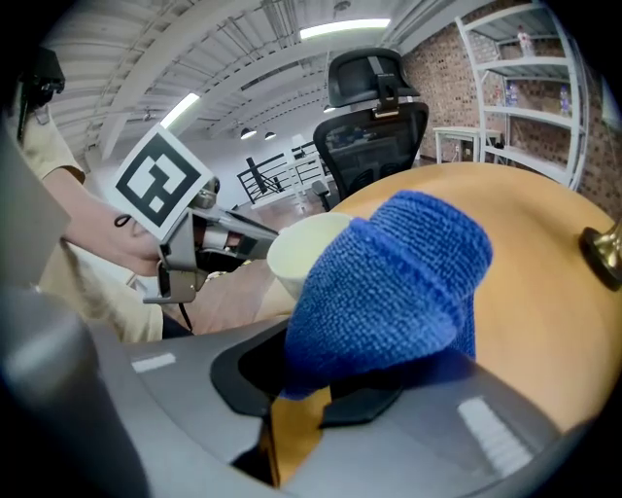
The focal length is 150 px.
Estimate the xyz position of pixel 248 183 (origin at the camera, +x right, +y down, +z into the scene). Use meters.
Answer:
(-1.760, -1.680, 3.613)

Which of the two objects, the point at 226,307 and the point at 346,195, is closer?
the point at 346,195

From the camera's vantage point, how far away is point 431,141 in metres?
2.06

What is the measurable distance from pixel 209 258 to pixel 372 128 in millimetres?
636

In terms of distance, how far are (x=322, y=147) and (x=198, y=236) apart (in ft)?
1.75

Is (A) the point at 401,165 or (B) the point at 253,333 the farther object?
(A) the point at 401,165

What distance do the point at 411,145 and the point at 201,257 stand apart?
2.758ft

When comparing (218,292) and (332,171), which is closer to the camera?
(332,171)

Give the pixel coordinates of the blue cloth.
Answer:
[398,282]

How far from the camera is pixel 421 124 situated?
0.43 metres

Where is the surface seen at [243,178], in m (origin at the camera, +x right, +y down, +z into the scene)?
(-1.881, -1.801, 3.535)

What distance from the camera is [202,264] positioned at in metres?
0.13

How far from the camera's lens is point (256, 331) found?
73 mm

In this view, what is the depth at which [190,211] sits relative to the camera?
8.9 cm

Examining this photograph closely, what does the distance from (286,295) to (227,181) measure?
4654 mm

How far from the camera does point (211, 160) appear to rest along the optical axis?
3211 mm

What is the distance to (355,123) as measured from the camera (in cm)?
41.0

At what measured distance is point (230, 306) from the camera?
127.0 cm
